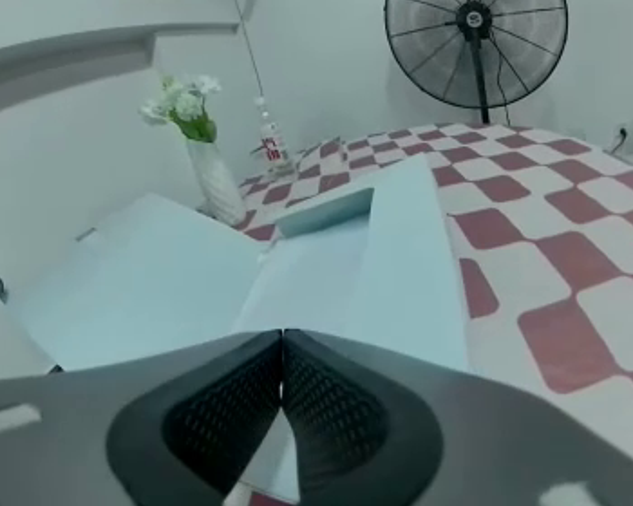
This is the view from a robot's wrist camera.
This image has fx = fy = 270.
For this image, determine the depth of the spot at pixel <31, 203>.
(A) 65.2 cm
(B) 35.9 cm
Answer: A
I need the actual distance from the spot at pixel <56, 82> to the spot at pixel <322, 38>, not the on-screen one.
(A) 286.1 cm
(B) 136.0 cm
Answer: B
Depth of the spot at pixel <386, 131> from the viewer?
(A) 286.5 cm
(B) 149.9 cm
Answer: B
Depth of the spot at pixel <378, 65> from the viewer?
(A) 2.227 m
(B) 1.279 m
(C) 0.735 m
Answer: B
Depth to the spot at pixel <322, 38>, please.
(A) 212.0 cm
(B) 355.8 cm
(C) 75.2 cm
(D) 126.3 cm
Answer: D
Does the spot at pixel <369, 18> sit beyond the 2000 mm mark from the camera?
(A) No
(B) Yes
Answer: A
